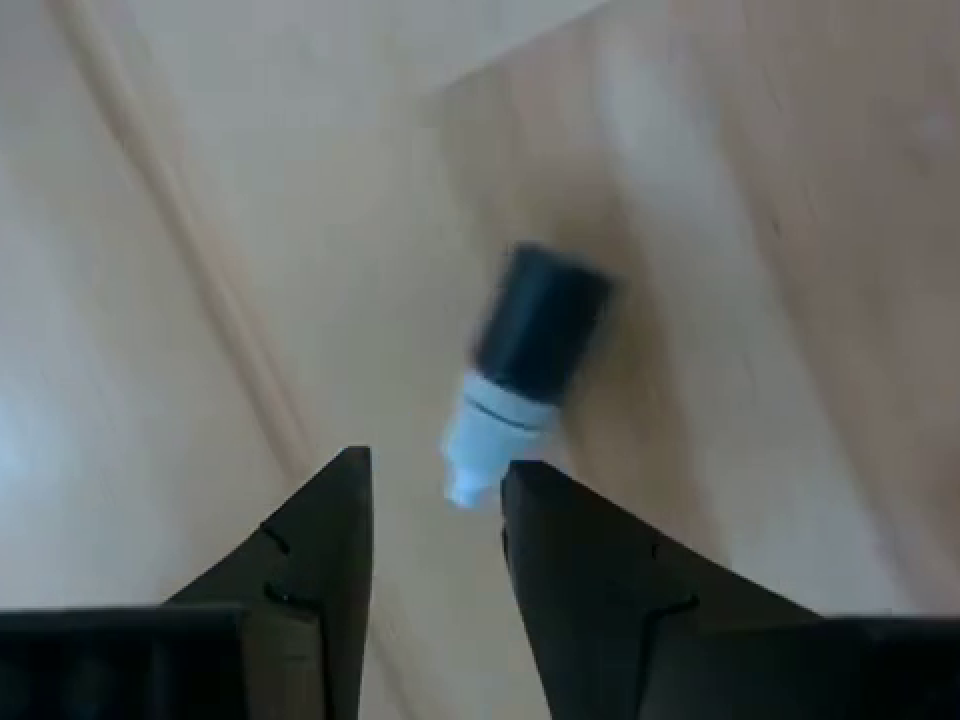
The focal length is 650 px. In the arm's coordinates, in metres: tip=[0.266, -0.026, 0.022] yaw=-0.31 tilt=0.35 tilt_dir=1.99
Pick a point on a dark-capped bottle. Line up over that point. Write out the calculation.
Dark-capped bottle: at (527, 371)
Where the gripper would land: (454, 465)
Error right in the picture ≈ 0.013 m
Error up in the picture ≈ 0.019 m
Picture right, in the arm's axes = (cos(yaw), sin(yaw)) = (cos(-0.31), sin(-0.31)) = (0.952, -0.305)
Picture up, in the arm's axes = (-sin(yaw), cos(yaw)) = (0.305, 0.952)
Move = error right × picture right + error up × picture up = 0.013 × (0.952, -0.305) + 0.019 × (0.305, 0.952) = (0.018, 0.014) m
Goal = tip + move = (0.266, -0.026) + (0.018, 0.014) = (0.284, -0.012) m
Length of the move = √(0.018² + 0.014²) = 0.023 m
Lined up before moving (within 0.02 m)? 0.023 ≥ 0.02, so no
